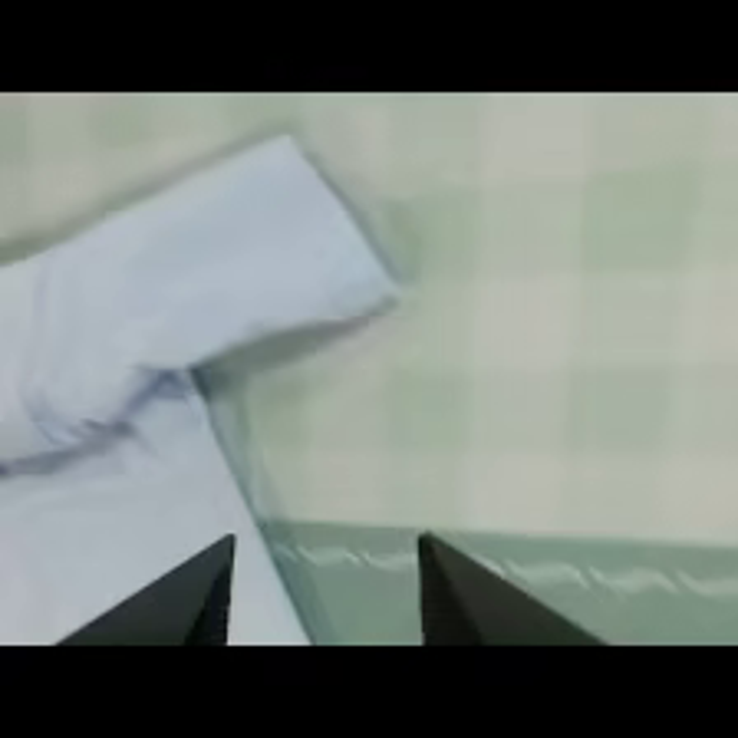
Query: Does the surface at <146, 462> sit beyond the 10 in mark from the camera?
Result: yes
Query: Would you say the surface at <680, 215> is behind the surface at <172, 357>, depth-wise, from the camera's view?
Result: no
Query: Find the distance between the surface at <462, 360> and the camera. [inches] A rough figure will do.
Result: approximately 13 in
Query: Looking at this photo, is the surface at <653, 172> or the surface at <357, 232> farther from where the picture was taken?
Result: the surface at <357, 232>
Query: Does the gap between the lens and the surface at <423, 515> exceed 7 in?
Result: yes
